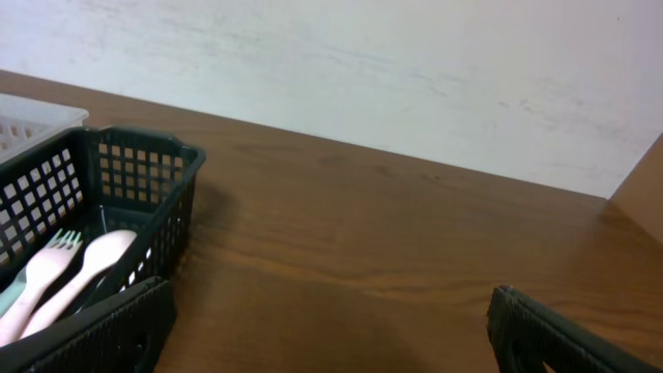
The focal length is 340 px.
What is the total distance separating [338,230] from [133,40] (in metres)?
0.46

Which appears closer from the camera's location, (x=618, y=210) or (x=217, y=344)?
(x=217, y=344)

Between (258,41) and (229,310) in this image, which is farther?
(258,41)

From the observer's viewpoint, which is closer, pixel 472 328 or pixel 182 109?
pixel 472 328

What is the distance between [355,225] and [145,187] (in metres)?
0.24

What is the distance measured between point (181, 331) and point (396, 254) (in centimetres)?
23.1

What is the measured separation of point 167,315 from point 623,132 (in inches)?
29.06

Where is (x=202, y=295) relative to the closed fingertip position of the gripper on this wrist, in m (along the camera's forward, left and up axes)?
(0.192, 0.107, -0.060)

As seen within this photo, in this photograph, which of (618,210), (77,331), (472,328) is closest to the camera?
(77,331)

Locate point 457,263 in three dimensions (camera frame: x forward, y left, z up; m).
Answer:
(0.390, -0.150, -0.092)

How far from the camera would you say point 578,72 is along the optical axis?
1.721ft

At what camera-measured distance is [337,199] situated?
0.45m

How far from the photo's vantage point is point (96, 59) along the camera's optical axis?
56.5cm

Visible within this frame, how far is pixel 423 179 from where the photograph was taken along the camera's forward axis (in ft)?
1.83

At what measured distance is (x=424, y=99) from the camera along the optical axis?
0.56m

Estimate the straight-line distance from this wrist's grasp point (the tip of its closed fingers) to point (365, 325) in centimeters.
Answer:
22.0

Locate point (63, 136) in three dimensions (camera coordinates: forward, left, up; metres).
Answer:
(0.294, 0.234, 0.043)

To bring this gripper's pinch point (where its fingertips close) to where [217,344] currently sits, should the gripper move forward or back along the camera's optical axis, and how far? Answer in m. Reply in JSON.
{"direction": "forward", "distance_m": 0.158}

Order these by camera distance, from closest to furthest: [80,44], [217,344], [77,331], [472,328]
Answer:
[77,331]
[217,344]
[472,328]
[80,44]

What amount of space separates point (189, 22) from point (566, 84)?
0.61 meters

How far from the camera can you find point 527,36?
50.1 centimetres

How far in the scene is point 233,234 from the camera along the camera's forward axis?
35.7 cm

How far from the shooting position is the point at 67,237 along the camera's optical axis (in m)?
0.29

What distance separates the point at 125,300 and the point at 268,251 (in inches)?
10.63

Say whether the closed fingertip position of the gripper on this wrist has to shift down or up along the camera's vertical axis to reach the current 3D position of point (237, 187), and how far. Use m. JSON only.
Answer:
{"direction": "up", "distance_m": 0.032}

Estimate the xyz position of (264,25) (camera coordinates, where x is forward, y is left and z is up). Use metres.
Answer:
(0.514, 0.098, 0.245)

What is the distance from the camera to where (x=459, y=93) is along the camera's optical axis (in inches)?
21.67
